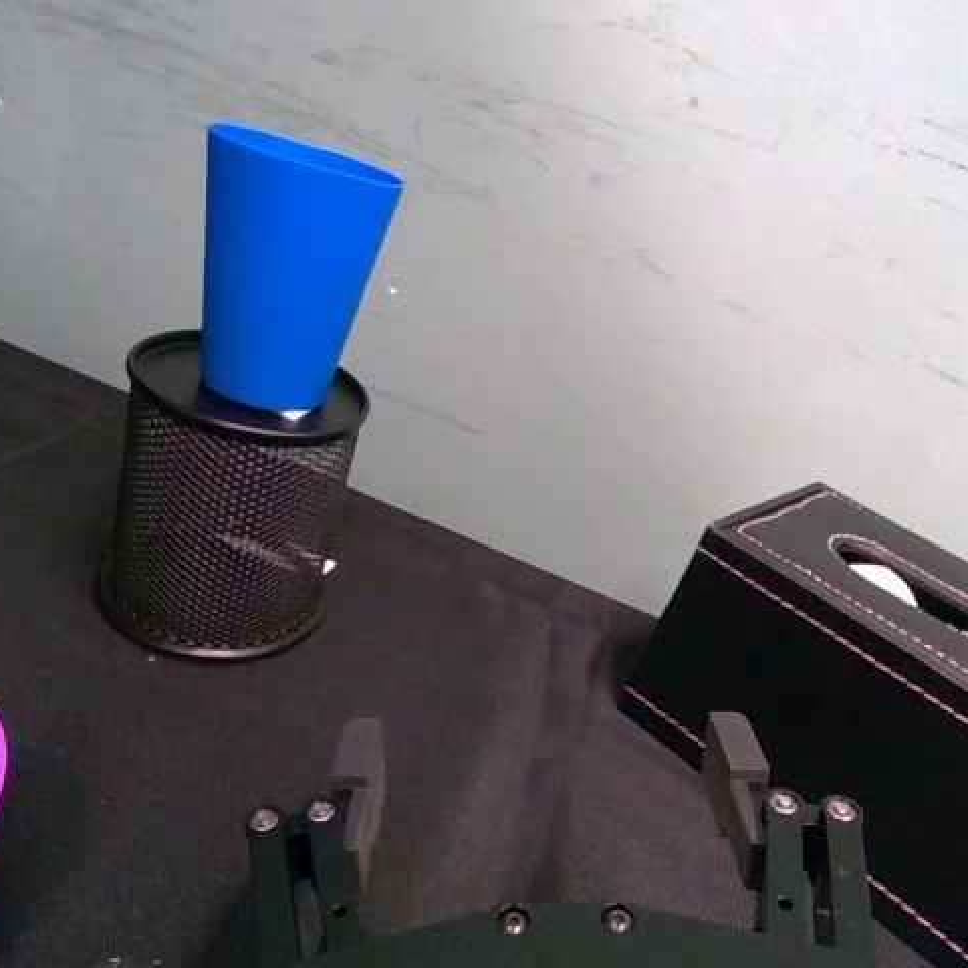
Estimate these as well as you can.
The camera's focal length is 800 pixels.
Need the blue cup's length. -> close to 93 mm
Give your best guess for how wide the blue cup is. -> Close to 49 mm.
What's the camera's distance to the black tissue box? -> About 253 mm.
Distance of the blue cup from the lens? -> Its depth is about 231 mm.
